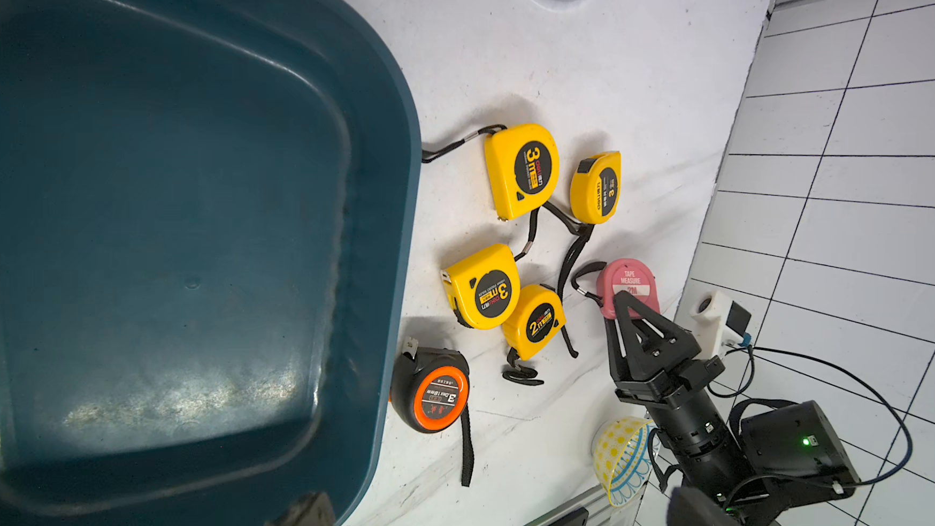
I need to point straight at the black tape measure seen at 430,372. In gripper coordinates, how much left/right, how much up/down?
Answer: 0.038 metres to the left / 0.066 metres down
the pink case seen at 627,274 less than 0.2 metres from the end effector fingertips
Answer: no
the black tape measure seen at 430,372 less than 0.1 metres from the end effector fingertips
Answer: no
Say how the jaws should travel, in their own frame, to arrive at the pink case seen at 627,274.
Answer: 0.140 metres to the right / 0.052 metres down / 0.268 metres forward
